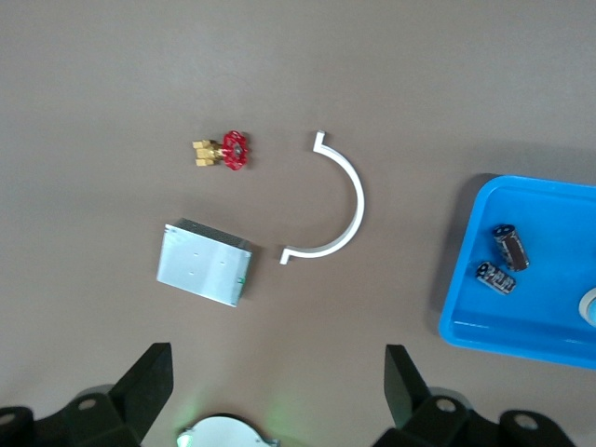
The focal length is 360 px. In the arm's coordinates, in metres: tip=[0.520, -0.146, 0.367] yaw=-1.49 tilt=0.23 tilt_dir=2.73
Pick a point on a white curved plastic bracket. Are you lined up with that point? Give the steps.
White curved plastic bracket: pixel (318, 251)
Where the gripper would land: (322, 195)
Error right in the picture ≈ -0.006 m
Error up in the picture ≈ -0.081 m
Picture right, in the arm's axes = (cos(yaw), sin(yaw)) = (cos(-1.49), sin(-1.49)) = (0.081, -0.997)
Picture up, in the arm's axes = (-sin(yaw), cos(yaw)) = (0.997, 0.081)
Move = error right × picture right + error up × picture up = -0.006 × (0.081, -0.997) + (-0.081) × (0.997, 0.081) = (-0.081, -0.001) m
Goal = tip + move = (0.520, -0.146) + (-0.081, -0.001) = (0.439, -0.147) m
Length of the move = √((-0.081)² + (-0.001)²) = 0.081 m
Lined up (within 0.02 m)? 0.081 ≥ 0.02, so no
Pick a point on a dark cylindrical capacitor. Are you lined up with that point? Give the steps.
Dark cylindrical capacitor: pixel (506, 237)
Where the gripper would land: (322, 195)
Error right in the picture ≈ 0.249 m
Error up in the picture ≈ -0.051 m
Picture right, in the arm's axes = (cos(yaw), sin(yaw)) = (cos(-1.49), sin(-1.49)) = (0.081, -0.997)
Picture up, in the arm's axes = (-sin(yaw), cos(yaw)) = (0.997, 0.081)
Move = error right × picture right + error up × picture up = 0.249 × (0.081, -0.997) + (-0.051) × (0.997, 0.081) = (-0.031, -0.252) m
Goal = tip + move = (0.520, -0.146) + (-0.031, -0.252) = (0.489, -0.398) m
Length of the move = √((-0.031)² + (-0.252)²) = 0.254 m
Lined up (within 0.02 m)? 0.254 ≥ 0.02, so no
